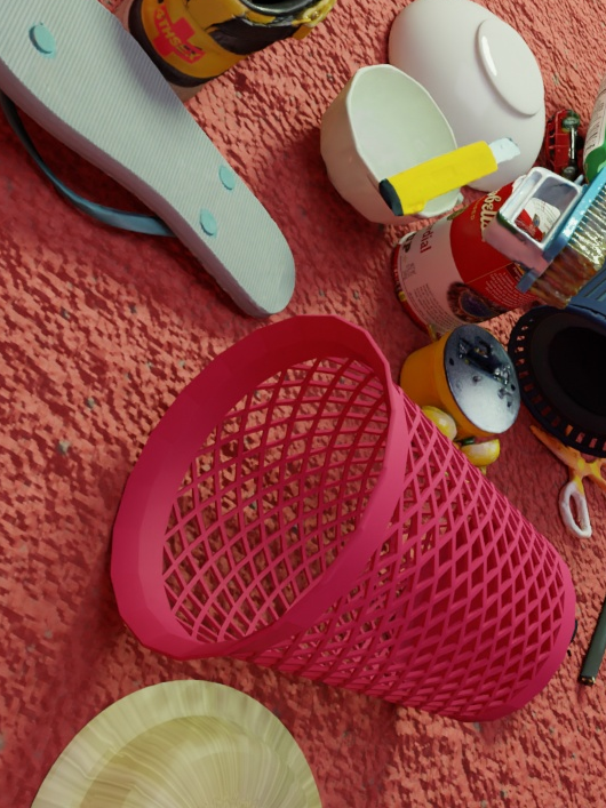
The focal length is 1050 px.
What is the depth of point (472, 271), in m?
0.739
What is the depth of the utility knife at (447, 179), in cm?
76.5
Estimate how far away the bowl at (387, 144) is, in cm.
76.6
